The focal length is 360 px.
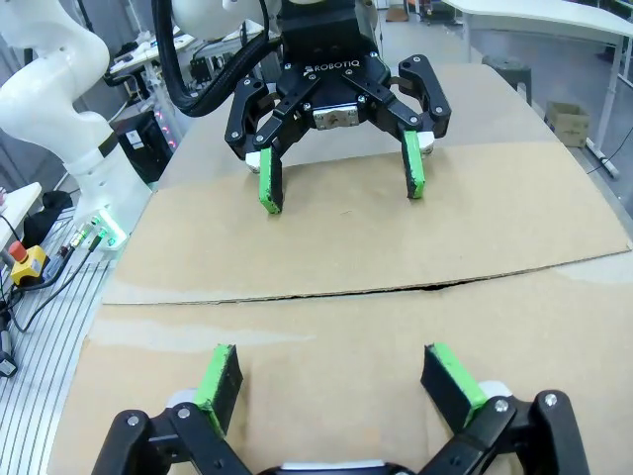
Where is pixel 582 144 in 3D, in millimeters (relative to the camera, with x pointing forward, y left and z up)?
(1639, -1565, 590)

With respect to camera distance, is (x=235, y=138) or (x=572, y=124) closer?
(x=235, y=138)

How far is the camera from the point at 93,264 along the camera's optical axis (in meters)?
0.619

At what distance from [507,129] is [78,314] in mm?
765

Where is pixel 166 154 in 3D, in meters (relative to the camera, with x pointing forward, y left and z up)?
(1.938, 0.885, 0.531)

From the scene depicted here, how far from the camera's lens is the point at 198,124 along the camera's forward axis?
617 mm

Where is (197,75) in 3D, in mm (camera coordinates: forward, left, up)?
(1807, 682, 966)

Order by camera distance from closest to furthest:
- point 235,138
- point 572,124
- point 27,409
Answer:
point 235,138 < point 27,409 < point 572,124

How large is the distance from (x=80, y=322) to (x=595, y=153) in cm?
237.8

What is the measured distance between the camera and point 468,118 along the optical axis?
18.48 inches

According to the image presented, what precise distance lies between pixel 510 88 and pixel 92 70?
28.82 inches

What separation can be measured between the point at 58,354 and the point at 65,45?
20.67 inches

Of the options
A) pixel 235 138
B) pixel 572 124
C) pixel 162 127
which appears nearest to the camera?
pixel 235 138

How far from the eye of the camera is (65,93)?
0.434m

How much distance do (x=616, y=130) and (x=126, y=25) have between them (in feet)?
16.646

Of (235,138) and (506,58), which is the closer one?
(235,138)

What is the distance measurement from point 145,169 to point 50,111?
155.0 cm

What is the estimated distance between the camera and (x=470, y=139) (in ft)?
1.420

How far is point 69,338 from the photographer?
504 millimetres

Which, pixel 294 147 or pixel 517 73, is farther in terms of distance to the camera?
pixel 517 73

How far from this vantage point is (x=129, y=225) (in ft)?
2.017

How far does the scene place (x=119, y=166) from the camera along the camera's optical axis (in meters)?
0.578

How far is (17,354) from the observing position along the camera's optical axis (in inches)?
19.81
